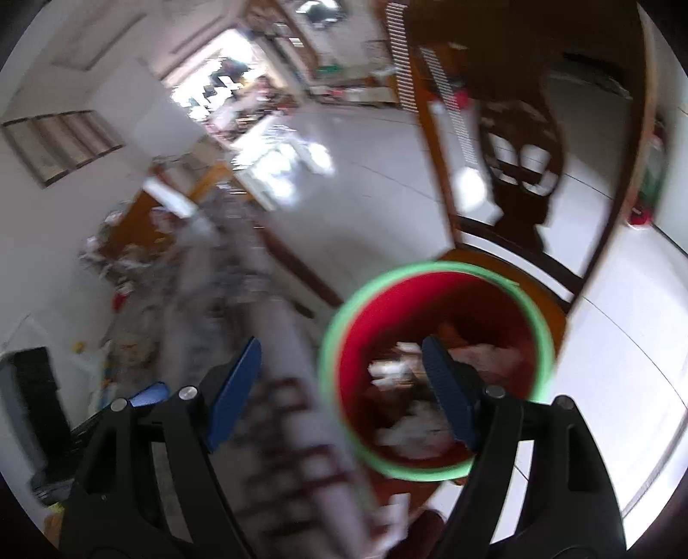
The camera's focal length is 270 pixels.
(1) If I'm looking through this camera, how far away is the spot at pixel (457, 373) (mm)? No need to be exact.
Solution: 81 mm or so.
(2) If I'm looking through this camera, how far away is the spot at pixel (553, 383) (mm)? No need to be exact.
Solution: 559 mm or so.
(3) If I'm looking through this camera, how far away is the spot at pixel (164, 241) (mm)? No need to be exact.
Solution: 776 mm or so.
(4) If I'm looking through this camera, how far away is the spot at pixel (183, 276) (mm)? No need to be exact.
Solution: 489 mm or so.
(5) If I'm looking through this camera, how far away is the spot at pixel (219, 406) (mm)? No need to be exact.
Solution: 70 mm or so.
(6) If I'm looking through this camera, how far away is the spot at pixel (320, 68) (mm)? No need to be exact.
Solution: 2898 mm or so.
